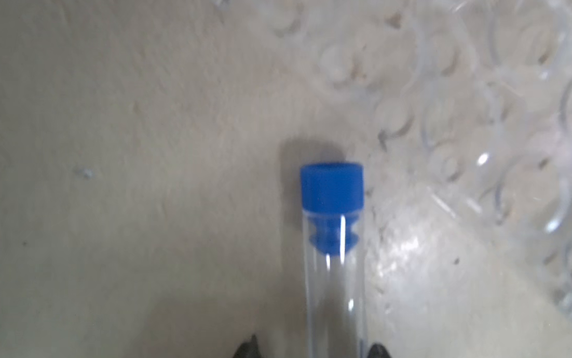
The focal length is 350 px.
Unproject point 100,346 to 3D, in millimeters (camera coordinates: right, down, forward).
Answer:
(-48, 41, 97)

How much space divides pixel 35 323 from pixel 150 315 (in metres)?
0.028

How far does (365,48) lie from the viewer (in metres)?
0.086

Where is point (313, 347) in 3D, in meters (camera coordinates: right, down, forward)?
(0.008, 0.043, 0.098)

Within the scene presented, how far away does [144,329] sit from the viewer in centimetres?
9.7

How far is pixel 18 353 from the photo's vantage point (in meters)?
0.097

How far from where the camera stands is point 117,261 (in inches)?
3.68

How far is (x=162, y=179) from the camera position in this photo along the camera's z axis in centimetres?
9.0

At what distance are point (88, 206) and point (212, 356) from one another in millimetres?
49

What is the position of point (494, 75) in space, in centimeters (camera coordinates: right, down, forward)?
(5.6, -2.6, 8.8)

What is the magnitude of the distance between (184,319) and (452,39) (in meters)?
0.098

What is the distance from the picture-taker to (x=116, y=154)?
0.089 metres

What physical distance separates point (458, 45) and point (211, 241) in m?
0.080

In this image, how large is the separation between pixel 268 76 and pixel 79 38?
4.4cm

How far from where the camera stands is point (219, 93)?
87mm

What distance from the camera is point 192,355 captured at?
3.86 inches

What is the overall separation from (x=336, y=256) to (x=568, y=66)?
3.13 inches

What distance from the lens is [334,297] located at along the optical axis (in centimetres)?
9.5
